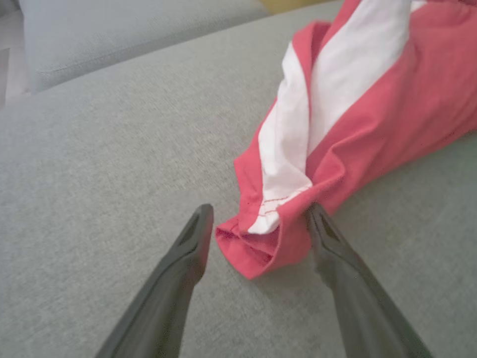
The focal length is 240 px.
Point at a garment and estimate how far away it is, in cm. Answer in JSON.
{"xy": [407, 75], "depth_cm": 12.0}
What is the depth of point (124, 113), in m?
0.217
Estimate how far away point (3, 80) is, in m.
1.216
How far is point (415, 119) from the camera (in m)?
0.132
